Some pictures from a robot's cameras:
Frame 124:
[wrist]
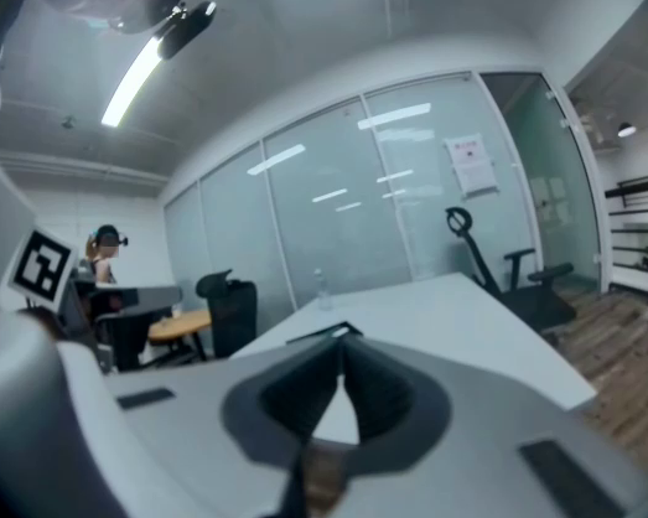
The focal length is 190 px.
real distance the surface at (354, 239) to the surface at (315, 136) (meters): 1.03
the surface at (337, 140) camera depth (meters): 1.45
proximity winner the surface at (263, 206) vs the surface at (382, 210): surface at (382, 210)
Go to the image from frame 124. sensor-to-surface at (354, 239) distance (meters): 1.49
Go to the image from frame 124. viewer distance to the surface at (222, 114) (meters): 1.97
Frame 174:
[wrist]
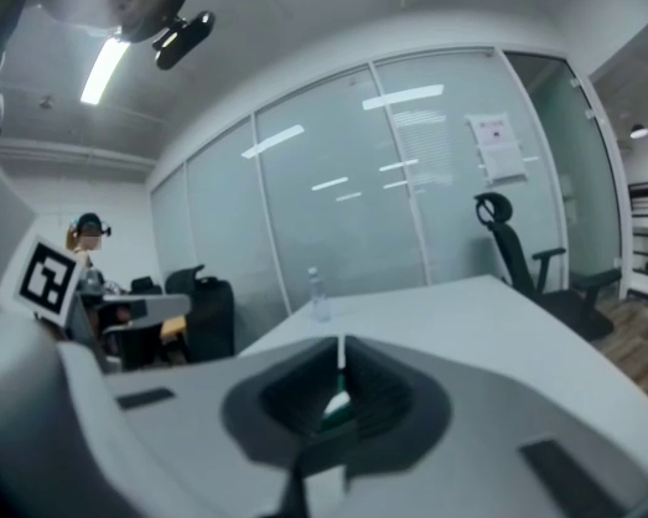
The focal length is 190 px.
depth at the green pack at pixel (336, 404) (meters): 0.24
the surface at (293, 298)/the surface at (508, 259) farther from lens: surface at (293, 298)
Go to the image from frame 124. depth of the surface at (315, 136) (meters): 1.52
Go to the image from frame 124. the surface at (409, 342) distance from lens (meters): 0.50
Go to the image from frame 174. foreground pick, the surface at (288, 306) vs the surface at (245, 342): surface at (288, 306)
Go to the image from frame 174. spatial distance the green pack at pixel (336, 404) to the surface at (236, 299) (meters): 1.77
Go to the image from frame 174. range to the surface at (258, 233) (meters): 1.54
